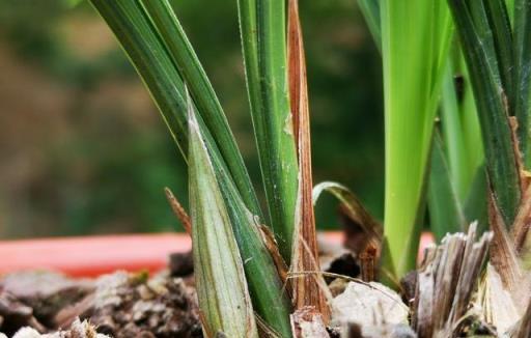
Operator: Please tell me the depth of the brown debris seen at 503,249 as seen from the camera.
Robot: Seen from the camera, the brown debris seen at 503,249 lies at a depth of 36.6 cm.
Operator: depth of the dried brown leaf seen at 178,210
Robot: From the look of it, the dried brown leaf seen at 178,210 is 38.0 cm from the camera.
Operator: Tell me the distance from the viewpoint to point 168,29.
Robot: The camera sees point 168,29 at a depth of 34.6 cm.
